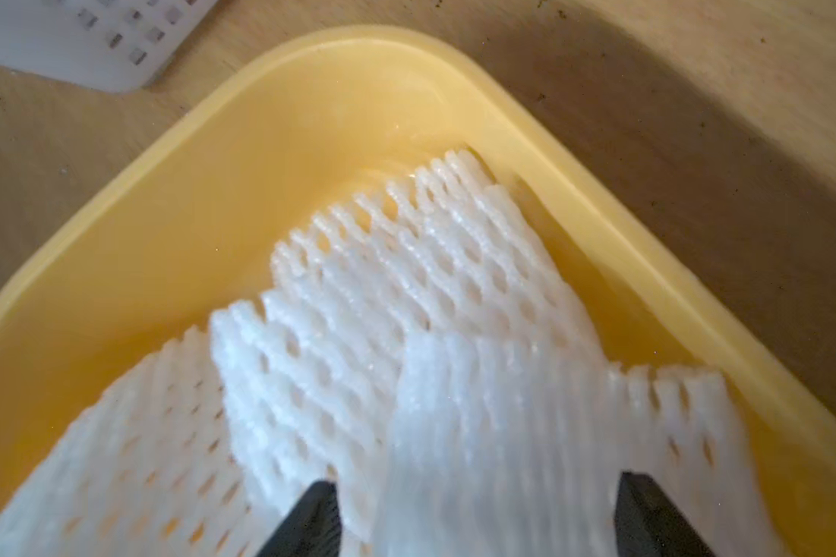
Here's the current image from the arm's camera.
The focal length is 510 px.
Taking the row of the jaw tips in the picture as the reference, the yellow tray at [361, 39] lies above it.
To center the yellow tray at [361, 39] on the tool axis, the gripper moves 0.03 meters to the left and 0.07 meters up.
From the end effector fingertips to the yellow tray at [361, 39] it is 0.10 meters.
